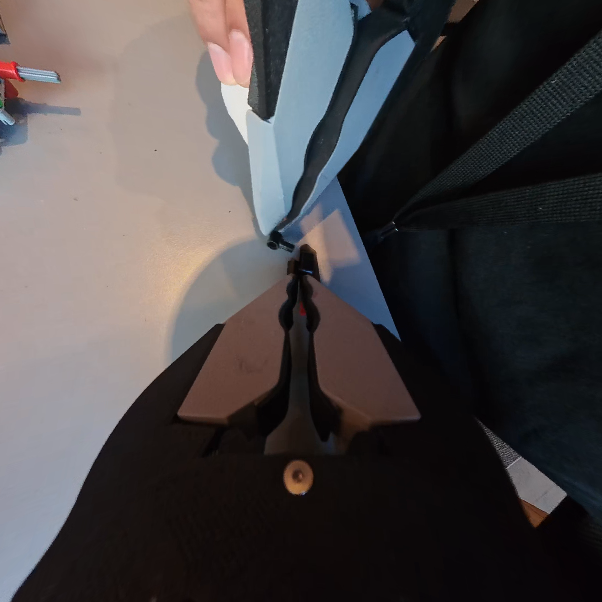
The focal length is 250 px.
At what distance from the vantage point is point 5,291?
11.8 cm

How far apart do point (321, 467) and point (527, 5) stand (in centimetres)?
20.0

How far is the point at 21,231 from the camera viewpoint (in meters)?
0.124

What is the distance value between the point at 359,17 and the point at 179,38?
134mm

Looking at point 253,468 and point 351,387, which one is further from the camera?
point 351,387

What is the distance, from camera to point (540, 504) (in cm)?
100.5

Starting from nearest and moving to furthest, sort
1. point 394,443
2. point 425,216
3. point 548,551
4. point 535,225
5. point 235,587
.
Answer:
point 235,587 < point 394,443 < point 535,225 < point 425,216 < point 548,551

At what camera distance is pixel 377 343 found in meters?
0.087

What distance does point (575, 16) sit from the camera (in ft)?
0.324

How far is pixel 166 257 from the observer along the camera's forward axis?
0.458 ft

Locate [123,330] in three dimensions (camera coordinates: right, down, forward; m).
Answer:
(-0.090, 0.015, 0.128)

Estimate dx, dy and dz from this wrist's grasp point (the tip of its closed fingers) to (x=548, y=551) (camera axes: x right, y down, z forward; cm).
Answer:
(17.4, 19.1, 2.5)

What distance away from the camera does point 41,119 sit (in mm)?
134

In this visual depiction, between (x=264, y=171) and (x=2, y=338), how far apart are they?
14.1 centimetres

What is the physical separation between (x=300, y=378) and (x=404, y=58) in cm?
15.7

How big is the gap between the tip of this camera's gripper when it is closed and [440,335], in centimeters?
9.6

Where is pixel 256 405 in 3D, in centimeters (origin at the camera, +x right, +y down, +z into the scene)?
(-1.2, 2.8, 6.7)

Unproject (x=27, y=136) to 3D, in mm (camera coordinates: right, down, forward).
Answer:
(-142, -85, 131)

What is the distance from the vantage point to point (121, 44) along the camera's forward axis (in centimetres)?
15.2

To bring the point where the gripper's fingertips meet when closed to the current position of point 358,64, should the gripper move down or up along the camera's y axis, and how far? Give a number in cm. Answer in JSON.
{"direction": "up", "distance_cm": 7.5}

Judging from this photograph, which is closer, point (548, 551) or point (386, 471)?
point (386, 471)

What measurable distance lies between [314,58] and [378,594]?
0.431 feet

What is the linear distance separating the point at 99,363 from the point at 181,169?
0.376ft

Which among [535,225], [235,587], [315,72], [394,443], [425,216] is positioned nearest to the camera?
[235,587]

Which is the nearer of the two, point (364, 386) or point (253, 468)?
point (253, 468)

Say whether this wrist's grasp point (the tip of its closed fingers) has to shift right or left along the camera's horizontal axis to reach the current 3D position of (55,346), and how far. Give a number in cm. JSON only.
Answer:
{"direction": "left", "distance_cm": 11.6}

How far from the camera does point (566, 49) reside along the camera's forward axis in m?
0.102
